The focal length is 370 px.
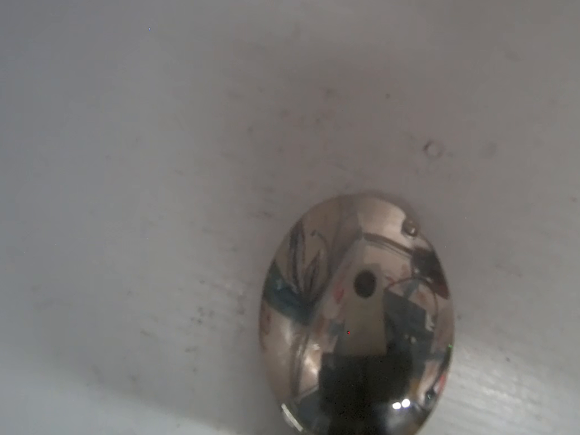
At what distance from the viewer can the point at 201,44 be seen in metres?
0.067

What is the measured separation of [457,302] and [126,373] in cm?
7.4

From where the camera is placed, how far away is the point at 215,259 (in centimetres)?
7.8

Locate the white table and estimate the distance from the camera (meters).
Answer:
(49, 92), 0.074 meters

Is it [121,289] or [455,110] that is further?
[121,289]

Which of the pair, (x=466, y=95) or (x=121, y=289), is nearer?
(x=466, y=95)

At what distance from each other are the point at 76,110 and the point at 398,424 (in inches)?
3.22

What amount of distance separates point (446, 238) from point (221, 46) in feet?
0.166

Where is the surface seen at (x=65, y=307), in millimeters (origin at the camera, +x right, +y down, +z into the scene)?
(-46, 18, 86)

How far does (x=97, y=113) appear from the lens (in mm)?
73

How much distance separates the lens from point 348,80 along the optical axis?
0.210 feet

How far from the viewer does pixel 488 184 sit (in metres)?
0.064

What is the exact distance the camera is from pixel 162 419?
0.092 metres

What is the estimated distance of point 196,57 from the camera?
0.222ft

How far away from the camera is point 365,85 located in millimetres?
64

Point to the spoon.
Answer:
(355,316)

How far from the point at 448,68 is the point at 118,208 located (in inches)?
2.53

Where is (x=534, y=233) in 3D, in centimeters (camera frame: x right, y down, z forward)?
(4.7, 0.3, 6.5)
